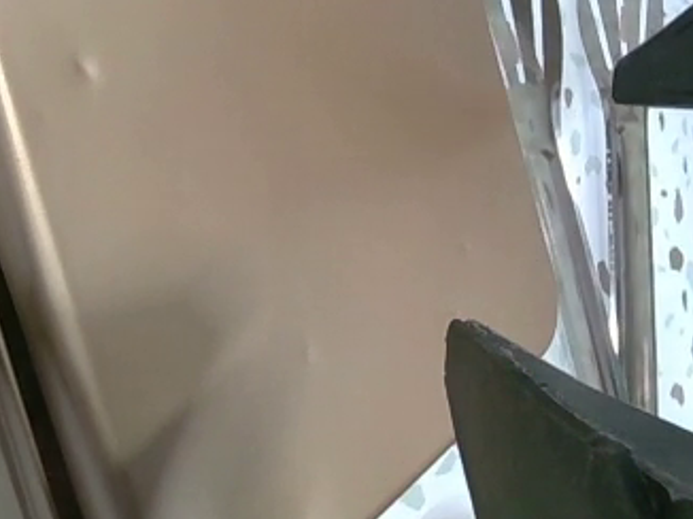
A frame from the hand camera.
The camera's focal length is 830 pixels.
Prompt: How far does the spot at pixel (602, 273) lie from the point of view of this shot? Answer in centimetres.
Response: The z-distance from the camera to the spot at pixel (602, 273) is 45 centimetres.

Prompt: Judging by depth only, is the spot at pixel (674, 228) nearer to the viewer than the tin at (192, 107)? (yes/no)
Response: no

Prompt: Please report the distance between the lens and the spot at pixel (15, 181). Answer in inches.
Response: From the viewpoint of this photo, the spot at pixel (15, 181) is 5 inches away.

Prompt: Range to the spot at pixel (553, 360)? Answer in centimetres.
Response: The range from the camera to the spot at pixel (553, 360) is 41 centimetres.

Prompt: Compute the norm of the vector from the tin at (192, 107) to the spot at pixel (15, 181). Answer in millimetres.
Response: The spot at pixel (15, 181) lies at a distance from the tin at (192, 107) of about 43 millimetres.

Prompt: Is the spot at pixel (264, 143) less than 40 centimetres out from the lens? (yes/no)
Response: yes

